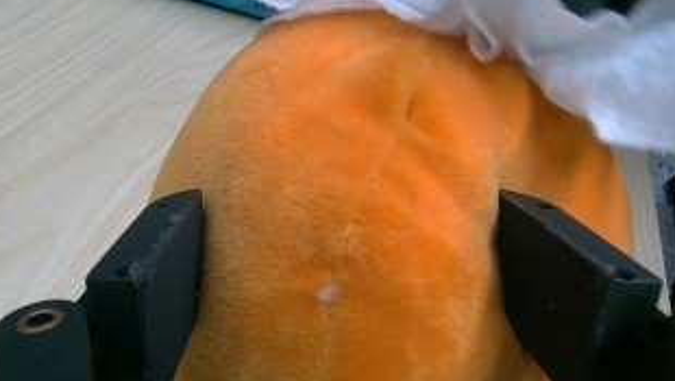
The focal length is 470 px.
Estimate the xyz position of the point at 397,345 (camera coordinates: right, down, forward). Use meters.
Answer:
(0.009, 0.024, 0.073)

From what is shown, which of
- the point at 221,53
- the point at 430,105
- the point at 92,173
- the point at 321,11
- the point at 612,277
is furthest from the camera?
the point at 221,53

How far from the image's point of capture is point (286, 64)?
9.4cm

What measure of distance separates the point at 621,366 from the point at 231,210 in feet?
0.21

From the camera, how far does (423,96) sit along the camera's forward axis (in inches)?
3.51

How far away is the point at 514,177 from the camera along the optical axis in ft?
0.31

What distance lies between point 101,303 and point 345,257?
0.04 meters

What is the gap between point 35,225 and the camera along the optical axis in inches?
6.77

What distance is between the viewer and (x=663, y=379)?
6.2 cm

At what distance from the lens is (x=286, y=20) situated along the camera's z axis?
0.360 feet

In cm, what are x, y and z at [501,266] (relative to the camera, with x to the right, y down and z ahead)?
(2.9, 1.4, 8.6)

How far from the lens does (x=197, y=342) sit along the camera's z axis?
0.08 meters

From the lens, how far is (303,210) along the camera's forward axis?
0.08 m

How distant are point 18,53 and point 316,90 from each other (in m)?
0.22

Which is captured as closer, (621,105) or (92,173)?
(621,105)

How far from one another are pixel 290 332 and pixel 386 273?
0.02 m

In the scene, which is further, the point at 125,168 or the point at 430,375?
the point at 125,168
